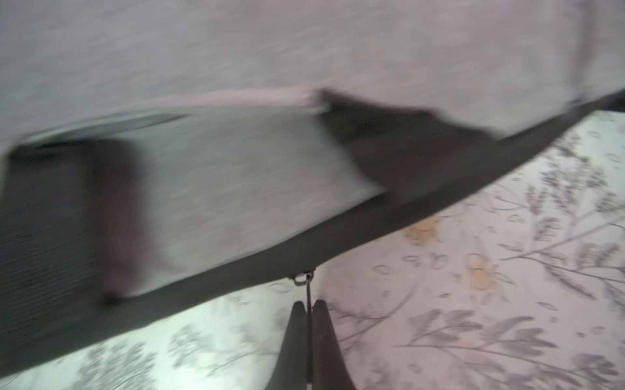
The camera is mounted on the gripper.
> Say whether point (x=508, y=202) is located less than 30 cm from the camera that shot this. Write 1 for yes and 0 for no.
1
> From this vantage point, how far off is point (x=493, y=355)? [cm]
10.9 cm
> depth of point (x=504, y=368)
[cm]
10.7 cm
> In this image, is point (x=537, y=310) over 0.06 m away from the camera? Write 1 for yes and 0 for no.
1
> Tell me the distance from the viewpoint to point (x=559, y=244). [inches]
4.7 in
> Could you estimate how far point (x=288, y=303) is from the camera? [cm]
11.6 cm
